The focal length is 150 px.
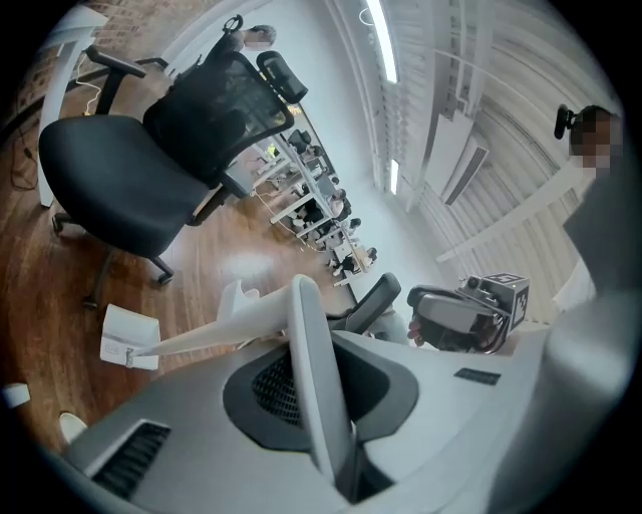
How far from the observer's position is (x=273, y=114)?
57.7 centimetres

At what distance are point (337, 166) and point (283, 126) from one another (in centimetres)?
416.8

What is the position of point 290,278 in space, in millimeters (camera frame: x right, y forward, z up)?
(-310, 1777, -326)

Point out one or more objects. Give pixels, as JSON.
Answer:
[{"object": "pan", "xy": [130, 335]}]

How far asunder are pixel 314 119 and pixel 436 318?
398.2 centimetres

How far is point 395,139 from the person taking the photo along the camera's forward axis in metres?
2.95

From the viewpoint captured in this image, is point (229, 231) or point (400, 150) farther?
point (400, 150)

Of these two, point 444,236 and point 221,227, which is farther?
point 444,236

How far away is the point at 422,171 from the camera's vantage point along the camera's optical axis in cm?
240.6

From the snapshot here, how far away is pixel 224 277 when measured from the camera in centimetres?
95.7

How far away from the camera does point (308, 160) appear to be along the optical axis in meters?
2.20

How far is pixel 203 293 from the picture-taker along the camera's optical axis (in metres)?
0.76

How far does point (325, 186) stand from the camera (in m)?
2.15

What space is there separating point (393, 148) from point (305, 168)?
293.3 centimetres

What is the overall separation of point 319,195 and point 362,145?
3.13m

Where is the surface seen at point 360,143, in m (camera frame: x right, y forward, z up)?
(1.240, 3.618, 3.032)

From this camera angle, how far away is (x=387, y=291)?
0.54m

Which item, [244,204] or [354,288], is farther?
[354,288]
